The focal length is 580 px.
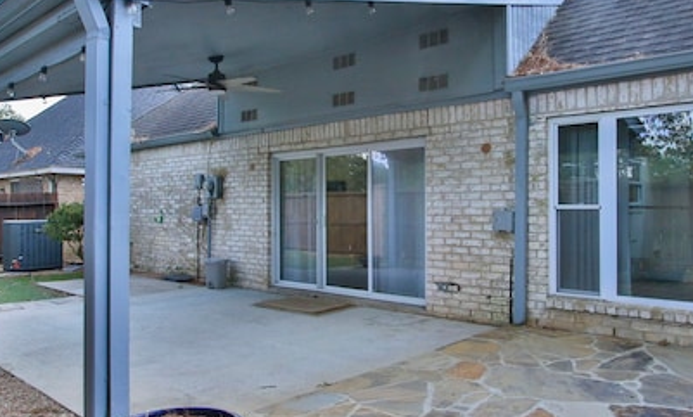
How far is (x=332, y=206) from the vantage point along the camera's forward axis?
8.48 metres

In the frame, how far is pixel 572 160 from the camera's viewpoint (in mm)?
5921

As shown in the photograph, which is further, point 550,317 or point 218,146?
point 218,146

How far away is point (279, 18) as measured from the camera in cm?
590

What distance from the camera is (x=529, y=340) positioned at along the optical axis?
5.60 metres

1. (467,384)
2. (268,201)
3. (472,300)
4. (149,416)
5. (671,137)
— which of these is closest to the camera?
(149,416)

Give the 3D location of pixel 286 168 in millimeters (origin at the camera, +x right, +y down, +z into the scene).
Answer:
(-944, -635, 9314)

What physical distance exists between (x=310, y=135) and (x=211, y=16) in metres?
3.45

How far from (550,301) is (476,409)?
260 centimetres

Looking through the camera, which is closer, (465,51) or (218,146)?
(465,51)

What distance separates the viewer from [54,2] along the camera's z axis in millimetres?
3641

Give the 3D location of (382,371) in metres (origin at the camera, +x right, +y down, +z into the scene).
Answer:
(0.31, 1.34, 4.77)

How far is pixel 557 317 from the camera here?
19.6 feet

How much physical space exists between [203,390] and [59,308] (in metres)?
4.68

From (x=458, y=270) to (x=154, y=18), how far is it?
416cm

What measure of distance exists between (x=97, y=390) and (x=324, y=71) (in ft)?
19.8

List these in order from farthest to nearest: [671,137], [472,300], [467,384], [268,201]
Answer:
[268,201] → [472,300] → [671,137] → [467,384]

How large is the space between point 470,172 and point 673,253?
7.58 ft

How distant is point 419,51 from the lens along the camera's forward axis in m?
7.23

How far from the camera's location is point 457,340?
19.0ft

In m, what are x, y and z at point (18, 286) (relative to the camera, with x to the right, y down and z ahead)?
(-5.71, 1.36, 10.62)

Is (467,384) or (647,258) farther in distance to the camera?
(647,258)

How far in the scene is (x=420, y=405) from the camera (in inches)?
154
